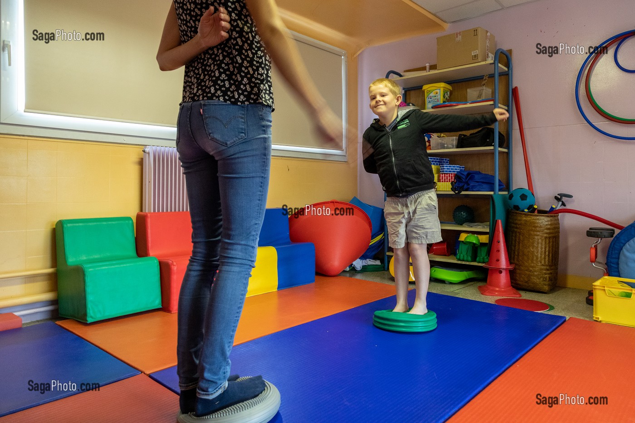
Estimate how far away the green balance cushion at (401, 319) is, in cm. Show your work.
Endpoints: (373, 320), (437, 322)
True span: about 31.0 cm
Span in the image = sqrt((437 - 373)^2 + (322 - 320)^2) = 64 px
Focal length: about 440 px
Distance from the camera = focal length * true span / span in the image = 440 * 31.0 / 64 = 213.1 cm
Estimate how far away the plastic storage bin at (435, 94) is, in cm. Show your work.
Endpoints: (422, 88), (451, 88)
True span: about 26.4 cm
Span in the image = 451 - 422 = 29 px
Distance from the camera = focal length * true span / span in the image = 440 * 26.4 / 29 = 400.6 cm
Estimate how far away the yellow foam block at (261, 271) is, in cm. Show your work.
Endpoints: (261, 246), (261, 293)
True span: about 33.3 cm
Span in the image = 293 - 246 = 47 px
Distance from the camera = focal length * true span / span in the image = 440 * 33.3 / 47 = 311.7 cm
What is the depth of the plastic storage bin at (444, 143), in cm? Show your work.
Endpoints: (430, 143), (457, 143)
True span: about 23.8 cm
Span in the image = 457 - 430 = 27 px
Distance from the camera = focal length * true span / span in the image = 440 * 23.8 / 27 = 387.9 cm
